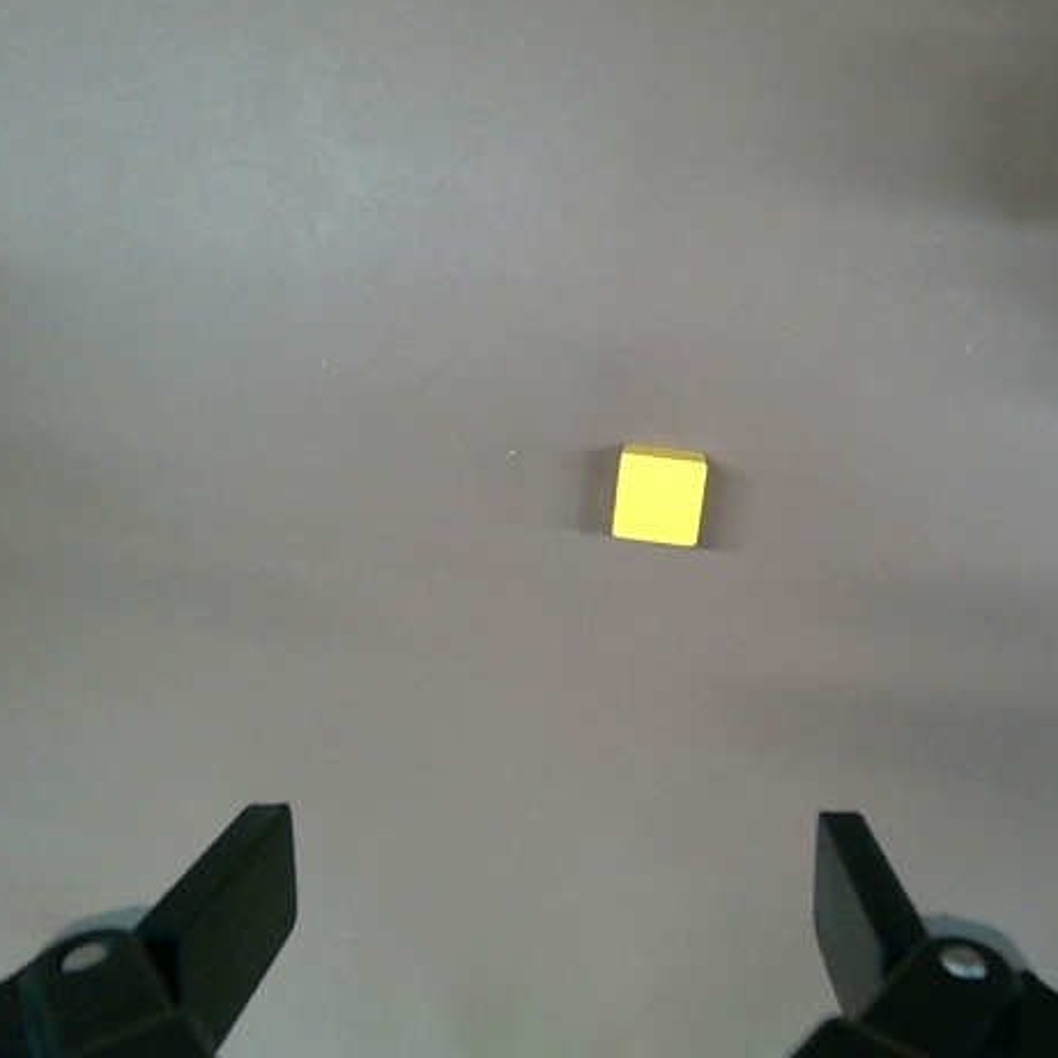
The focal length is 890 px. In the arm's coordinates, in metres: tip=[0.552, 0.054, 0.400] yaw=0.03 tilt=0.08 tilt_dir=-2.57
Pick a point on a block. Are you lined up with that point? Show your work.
Block: at (661, 500)
Spot straight below the gripper: (642, 512)
Offset right in the image ~ 0.011 m
Offset up in the image ~ 0.008 m
Image right, in the arm's axes = (cos(yaw), sin(yaw)) = (cos(0.03), sin(0.03)) = (1.000, 0.030)
Image up, in the arm's axes = (-sin(yaw), cos(yaw)) = (-0.030, 1.000)
Move = offset right * image right + offset up * image up = 0.011 * (1.000, 0.030) + 0.008 * (-0.030, 1.000) = (0.011, 0.008) m
Target = tip + move = (0.552, 0.054) + (0.011, 0.008) = (0.563, 0.062) m
Length of the move = sqrt(0.011**2 + 0.008**2) = 0.014 m
Lined up (within 0.02 m)? 0.014 < 0.02, so yes
